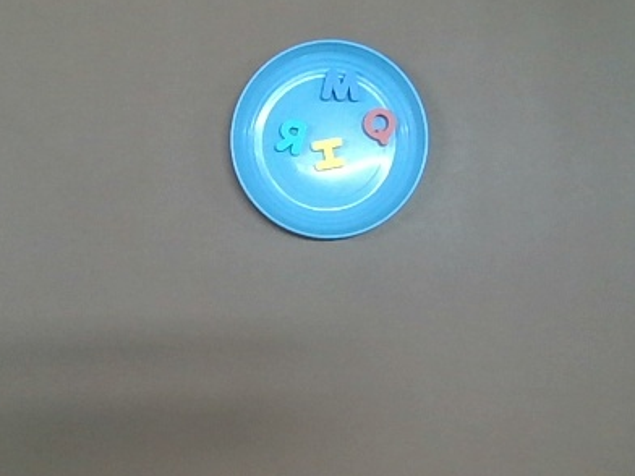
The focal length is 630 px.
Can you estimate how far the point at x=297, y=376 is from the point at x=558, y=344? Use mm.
It comes to 276 mm.

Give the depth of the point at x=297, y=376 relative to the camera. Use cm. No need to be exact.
About 65 cm from the camera.

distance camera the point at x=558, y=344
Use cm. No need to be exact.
It's 66 cm away.

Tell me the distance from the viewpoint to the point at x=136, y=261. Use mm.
About 650 mm from the camera.

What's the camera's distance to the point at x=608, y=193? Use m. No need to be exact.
0.67 m.

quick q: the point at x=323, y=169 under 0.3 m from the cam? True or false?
False

